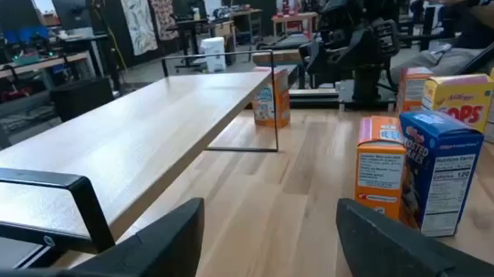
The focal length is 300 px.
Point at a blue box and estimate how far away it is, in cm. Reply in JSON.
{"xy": [443, 143], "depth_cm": 26.4}
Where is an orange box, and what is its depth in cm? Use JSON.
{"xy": [380, 146], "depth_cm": 25.8}
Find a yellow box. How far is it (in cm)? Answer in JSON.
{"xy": [457, 95], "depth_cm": 40.2}
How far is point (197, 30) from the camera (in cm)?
555.6
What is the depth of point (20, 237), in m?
0.17
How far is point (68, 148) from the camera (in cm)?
27.3
